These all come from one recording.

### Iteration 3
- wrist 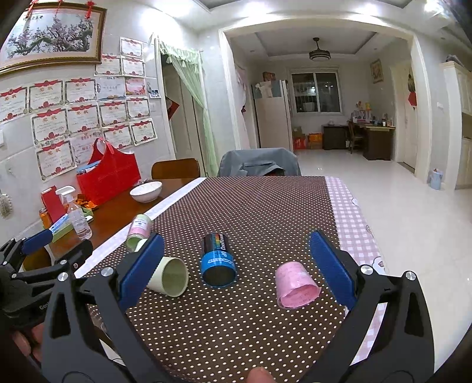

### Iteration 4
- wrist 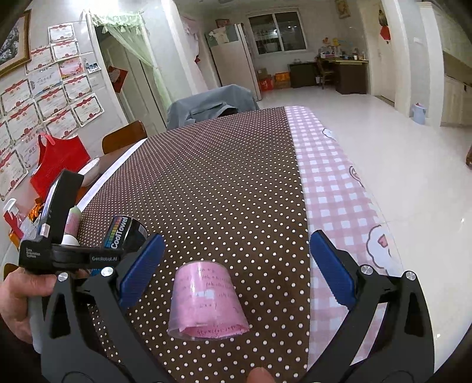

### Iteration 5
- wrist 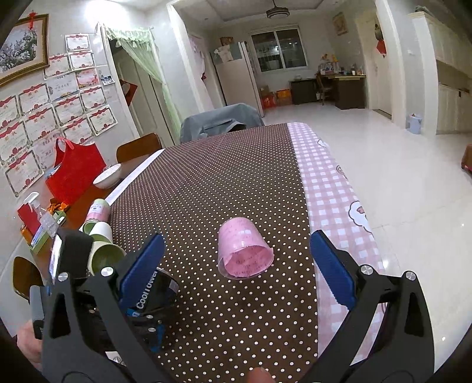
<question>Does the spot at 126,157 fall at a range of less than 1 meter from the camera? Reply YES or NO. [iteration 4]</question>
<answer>YES</answer>
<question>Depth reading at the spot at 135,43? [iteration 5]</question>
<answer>1.409 meters</answer>
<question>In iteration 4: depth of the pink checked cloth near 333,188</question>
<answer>0.247 meters</answer>
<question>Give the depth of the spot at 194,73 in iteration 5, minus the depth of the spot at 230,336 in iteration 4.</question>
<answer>1.992 meters</answer>
